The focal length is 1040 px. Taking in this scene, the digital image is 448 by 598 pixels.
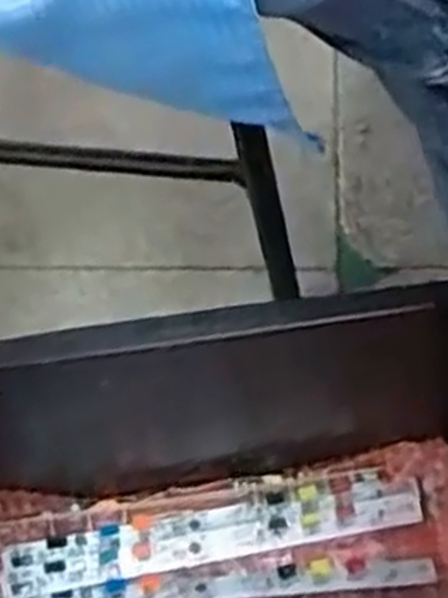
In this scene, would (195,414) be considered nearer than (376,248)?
Yes

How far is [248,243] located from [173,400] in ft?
0.546

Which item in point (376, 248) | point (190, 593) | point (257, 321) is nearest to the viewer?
point (257, 321)

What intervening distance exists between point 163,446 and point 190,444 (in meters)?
0.019

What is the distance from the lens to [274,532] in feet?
2.367

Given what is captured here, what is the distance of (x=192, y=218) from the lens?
0.878m

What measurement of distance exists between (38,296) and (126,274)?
0.071 m

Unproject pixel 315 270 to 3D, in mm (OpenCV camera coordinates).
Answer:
(75, -23, 845)

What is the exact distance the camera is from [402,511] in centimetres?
72.7

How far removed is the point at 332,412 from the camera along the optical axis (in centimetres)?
75.1

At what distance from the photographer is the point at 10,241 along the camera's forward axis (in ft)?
2.912

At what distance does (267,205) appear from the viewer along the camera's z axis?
0.717m

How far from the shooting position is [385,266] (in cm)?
84.8

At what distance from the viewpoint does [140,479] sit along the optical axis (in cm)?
75.0

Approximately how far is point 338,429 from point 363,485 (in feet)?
0.146

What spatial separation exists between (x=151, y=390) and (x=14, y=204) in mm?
232

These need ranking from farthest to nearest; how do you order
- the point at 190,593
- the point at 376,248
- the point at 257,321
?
the point at 376,248, the point at 190,593, the point at 257,321

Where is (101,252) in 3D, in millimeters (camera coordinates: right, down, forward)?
(-102, -39, 893)

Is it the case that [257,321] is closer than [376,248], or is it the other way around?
[257,321]

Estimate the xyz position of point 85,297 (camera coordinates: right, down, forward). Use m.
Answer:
(-0.111, -0.001, 0.855)

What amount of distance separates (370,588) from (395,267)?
0.265 meters

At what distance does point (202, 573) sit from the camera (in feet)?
2.347
